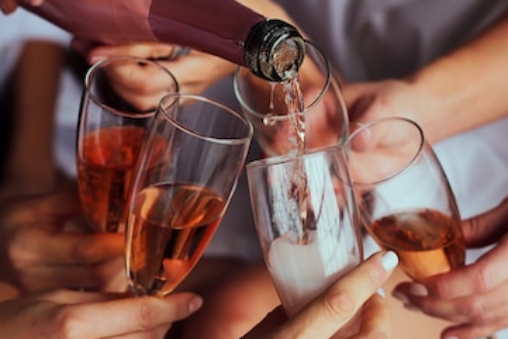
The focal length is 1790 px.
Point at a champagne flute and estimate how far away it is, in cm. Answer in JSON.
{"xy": [113, 170], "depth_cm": 99.9}
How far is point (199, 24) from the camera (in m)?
0.956
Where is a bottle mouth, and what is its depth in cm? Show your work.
Position in the image: (275, 49)
Edges: (268, 18), (280, 80)
Apparent span = √((280 − 268)² + (80 − 18)²) = 63 px
Actual span ≈ 3.1 cm
Depth = focal length × actual span / apparent span = 1790 × 3.1 / 63 = 88.1 cm
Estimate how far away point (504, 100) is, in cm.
117.0
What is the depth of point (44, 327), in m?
0.909
